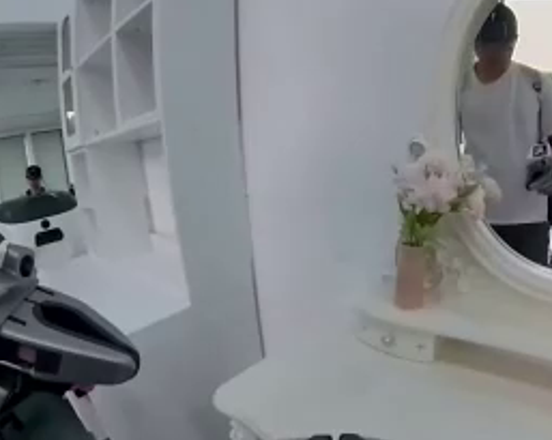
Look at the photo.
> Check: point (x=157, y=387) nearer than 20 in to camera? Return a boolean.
false
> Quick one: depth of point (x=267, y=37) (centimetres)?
about 86.5 cm
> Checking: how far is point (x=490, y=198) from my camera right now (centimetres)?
about 55.4 cm
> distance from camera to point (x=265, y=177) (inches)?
about 37.7 in
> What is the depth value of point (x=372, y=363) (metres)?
about 0.560 m
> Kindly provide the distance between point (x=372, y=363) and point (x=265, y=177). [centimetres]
about 60.0 cm
